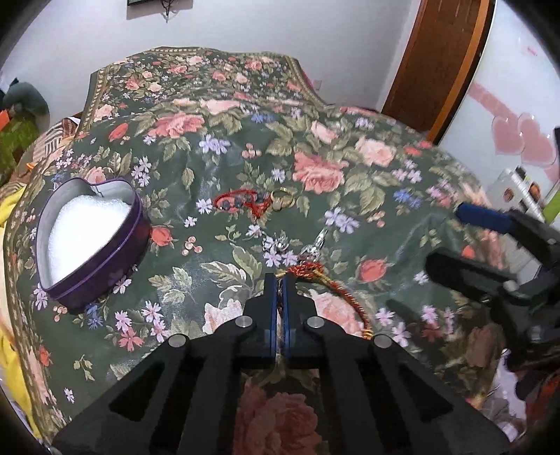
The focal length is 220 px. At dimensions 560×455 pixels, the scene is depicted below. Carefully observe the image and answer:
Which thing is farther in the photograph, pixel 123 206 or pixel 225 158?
pixel 225 158

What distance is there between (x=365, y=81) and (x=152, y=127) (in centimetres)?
213.4

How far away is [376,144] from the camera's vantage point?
0.208 meters

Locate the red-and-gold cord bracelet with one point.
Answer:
(340, 291)

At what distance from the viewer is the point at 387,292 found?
0.131m

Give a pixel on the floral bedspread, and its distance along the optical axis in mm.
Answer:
(315, 147), 223 mm

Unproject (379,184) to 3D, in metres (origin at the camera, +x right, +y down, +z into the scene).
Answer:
(0.091, -0.038, 0.182)

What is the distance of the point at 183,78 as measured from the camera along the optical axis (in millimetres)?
445

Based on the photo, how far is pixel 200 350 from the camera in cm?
6.6

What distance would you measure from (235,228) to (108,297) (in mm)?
108

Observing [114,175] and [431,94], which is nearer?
[114,175]

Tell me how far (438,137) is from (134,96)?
1410 mm

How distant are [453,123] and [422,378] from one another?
1343mm

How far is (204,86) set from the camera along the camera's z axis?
1.413 feet

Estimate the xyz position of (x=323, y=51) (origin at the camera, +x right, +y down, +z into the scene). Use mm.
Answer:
(333, -1363, 1255)

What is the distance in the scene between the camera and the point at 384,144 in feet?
0.678

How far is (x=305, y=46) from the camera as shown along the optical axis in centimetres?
118.4

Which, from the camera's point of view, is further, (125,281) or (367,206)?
(367,206)

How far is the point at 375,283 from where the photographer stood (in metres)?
0.137
